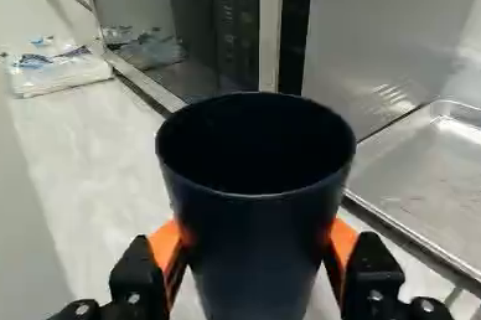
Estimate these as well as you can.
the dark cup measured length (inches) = 5.0
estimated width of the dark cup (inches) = 2.6
